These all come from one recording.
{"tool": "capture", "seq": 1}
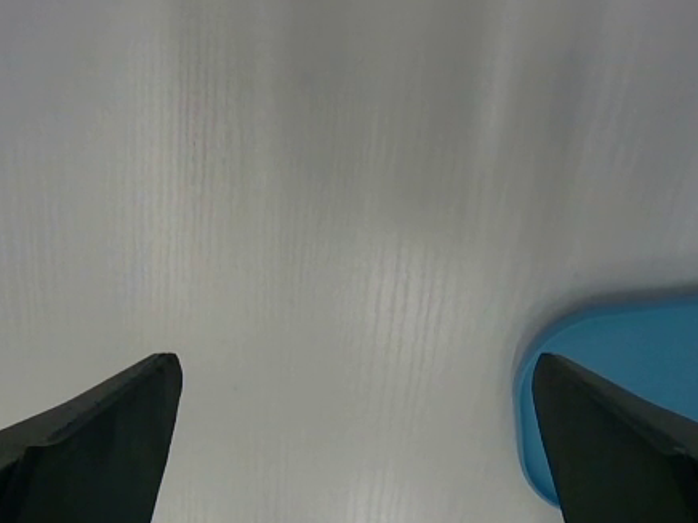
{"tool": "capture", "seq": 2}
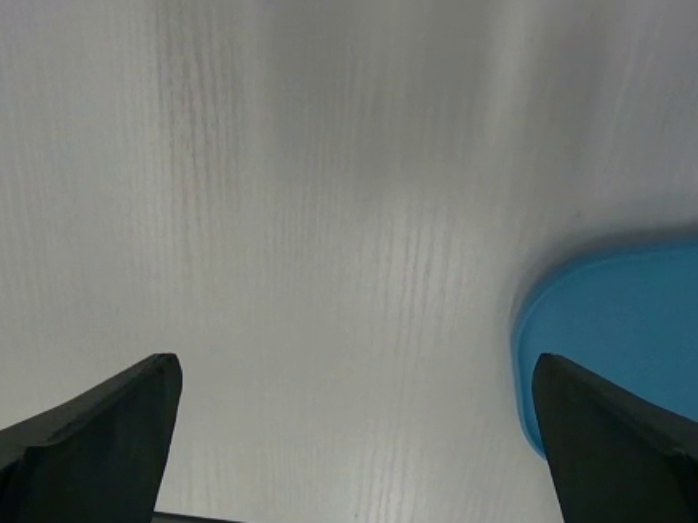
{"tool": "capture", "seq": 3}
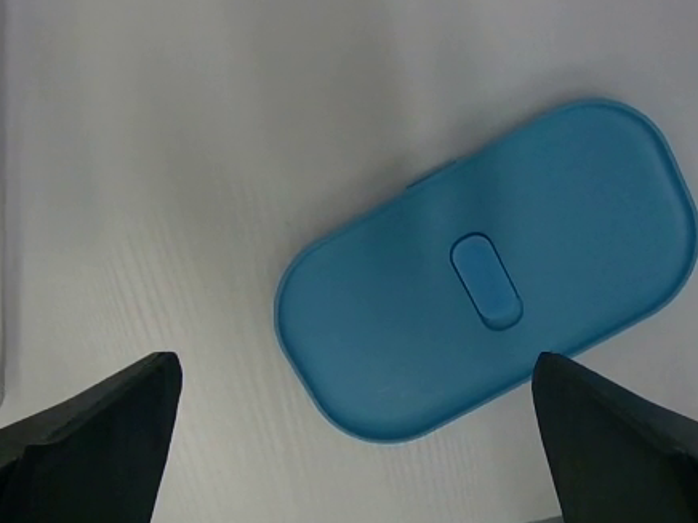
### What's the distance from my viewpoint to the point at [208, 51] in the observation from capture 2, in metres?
0.214 meters.

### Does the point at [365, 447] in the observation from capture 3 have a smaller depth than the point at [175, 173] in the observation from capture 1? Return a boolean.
False

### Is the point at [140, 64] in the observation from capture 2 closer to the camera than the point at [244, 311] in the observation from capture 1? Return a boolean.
True

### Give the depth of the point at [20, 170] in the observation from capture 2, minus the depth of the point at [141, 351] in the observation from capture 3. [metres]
-0.050 meters.

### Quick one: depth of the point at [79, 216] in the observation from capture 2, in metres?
0.242 meters.

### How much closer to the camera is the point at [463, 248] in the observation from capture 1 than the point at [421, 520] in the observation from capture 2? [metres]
0.038 meters.

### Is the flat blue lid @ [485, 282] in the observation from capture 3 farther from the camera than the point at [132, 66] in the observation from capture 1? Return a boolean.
True

